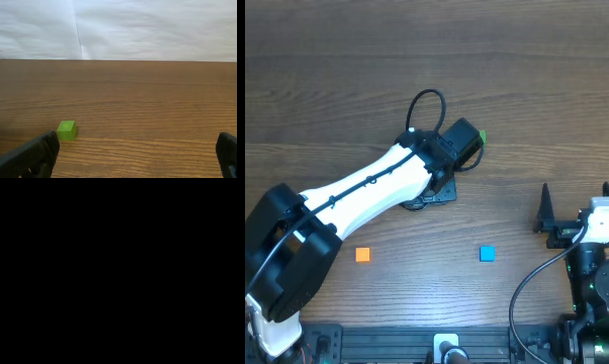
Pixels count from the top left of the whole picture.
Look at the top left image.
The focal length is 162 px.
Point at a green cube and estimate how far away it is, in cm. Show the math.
Location: (67, 130)
Endpoints: (67, 120), (67, 140)
Size in the image = 140 - 120 = 20 px
Real size ≈ 3.7 cm
Distance from the camera = focal length * real size / size in the image = 162 * 3.7 / 20 = 30.0 cm
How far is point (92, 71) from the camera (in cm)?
54.1
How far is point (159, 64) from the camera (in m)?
0.586
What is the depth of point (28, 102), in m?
0.404
